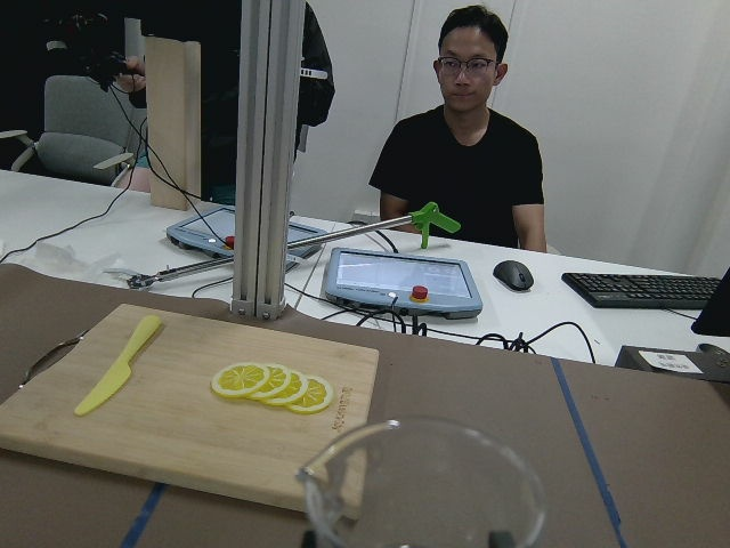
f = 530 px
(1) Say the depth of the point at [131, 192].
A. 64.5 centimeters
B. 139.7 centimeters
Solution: B
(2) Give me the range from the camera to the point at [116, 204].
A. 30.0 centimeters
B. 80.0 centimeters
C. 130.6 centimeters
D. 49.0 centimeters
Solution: C
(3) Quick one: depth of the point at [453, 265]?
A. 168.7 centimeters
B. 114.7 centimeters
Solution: B
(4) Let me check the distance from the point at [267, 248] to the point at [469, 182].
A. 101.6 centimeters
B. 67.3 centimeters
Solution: A
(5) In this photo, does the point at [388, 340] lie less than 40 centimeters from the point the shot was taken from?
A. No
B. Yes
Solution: A
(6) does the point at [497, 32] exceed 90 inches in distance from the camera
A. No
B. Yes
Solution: A
